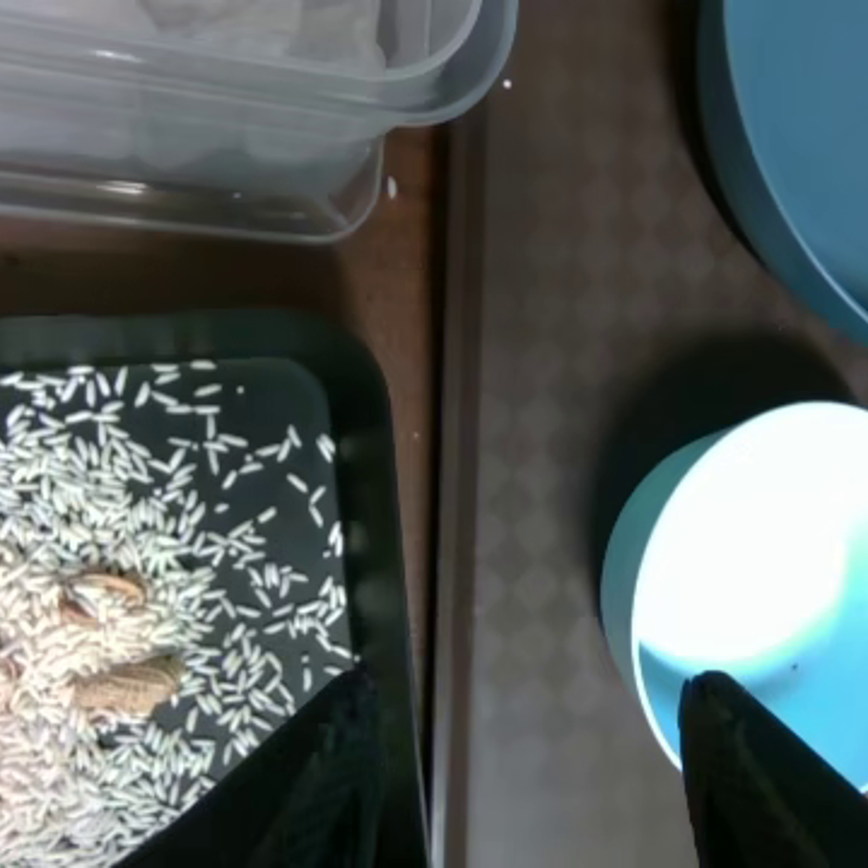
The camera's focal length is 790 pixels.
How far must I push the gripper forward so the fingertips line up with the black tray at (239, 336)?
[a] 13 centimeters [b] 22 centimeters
a
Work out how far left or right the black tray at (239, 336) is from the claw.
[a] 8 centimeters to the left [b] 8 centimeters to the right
a
